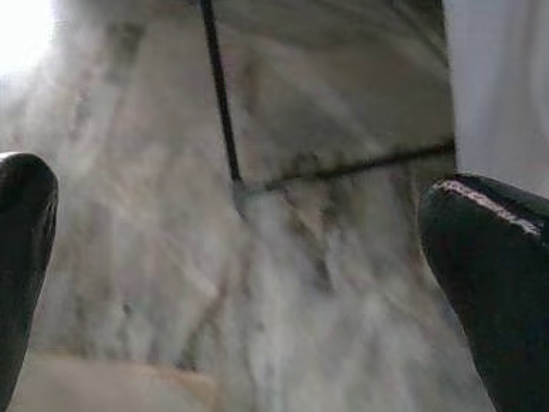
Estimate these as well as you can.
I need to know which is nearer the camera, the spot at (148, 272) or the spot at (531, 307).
It looks like the spot at (531, 307) is nearer.
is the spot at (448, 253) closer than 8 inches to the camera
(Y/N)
Y.
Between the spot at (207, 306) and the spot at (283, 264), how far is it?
That's roughly 5.3 inches.
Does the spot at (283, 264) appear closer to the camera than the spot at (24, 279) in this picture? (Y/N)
N.
